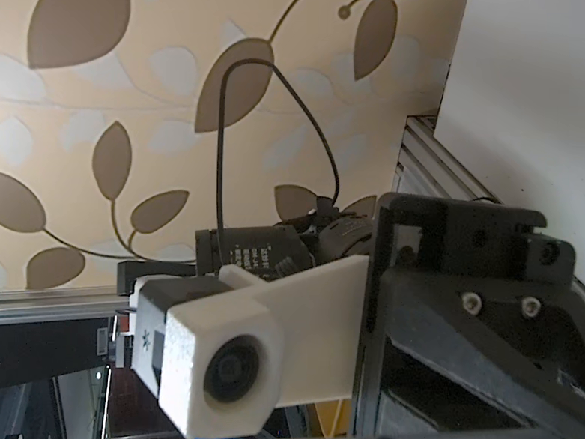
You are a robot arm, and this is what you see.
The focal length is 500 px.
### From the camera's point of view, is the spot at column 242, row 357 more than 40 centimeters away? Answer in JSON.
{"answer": false}

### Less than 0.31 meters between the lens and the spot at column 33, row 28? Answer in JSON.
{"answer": false}

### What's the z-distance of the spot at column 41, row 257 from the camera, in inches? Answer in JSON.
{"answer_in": 30.1}

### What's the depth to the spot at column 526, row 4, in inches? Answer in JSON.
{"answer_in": 19.8}

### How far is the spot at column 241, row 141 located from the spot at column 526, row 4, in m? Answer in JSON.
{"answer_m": 0.388}

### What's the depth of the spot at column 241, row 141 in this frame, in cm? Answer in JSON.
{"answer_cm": 72.1}

